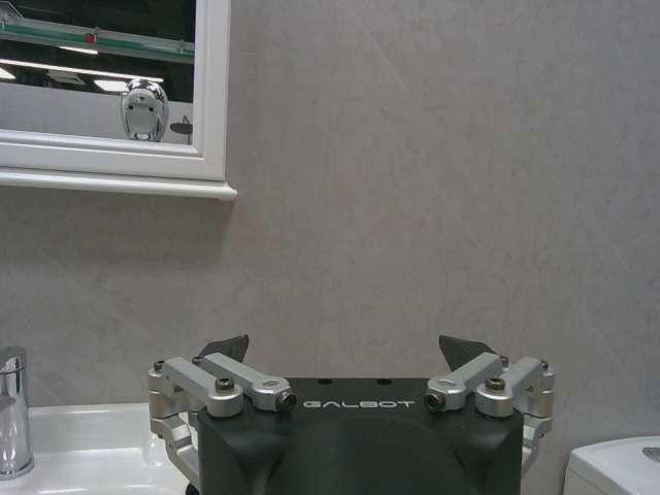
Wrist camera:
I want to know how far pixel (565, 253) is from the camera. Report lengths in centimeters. about 88.9 cm
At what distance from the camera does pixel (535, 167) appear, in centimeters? about 85.6 cm
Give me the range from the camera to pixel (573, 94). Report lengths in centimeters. about 85.9 cm
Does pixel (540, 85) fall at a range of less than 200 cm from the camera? yes
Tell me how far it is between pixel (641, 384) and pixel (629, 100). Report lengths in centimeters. about 66.7 cm
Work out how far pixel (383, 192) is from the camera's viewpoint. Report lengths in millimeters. about 786 mm
